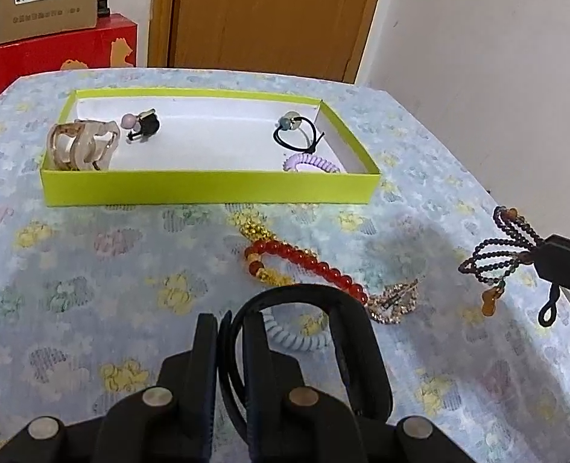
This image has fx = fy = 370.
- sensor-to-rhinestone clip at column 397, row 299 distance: 10.0 inches.
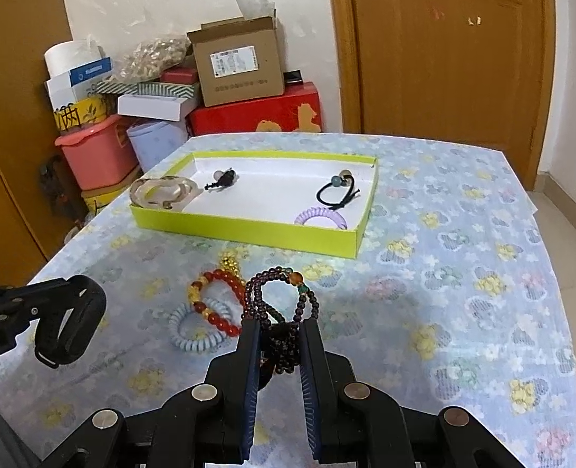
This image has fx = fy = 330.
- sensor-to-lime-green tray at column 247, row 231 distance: 12.6 inches.
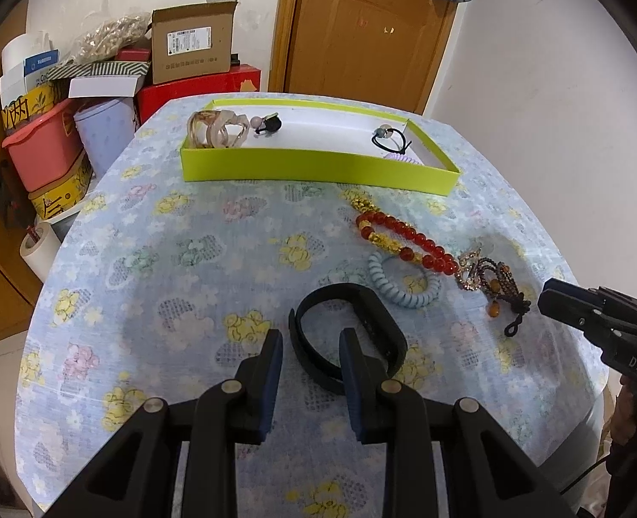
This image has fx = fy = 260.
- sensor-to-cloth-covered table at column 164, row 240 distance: 6.4 inches.
